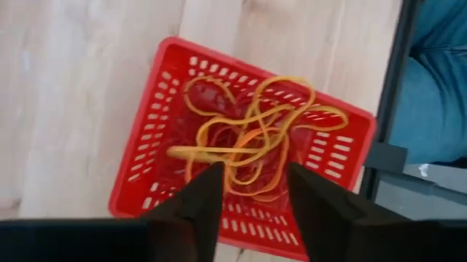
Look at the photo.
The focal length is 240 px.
Q: In your own frame, how far and which ways do you need to move to touch the red basket at x=146, y=181?
A: left by 75 mm; down by 37 mm; forward by 53 mm
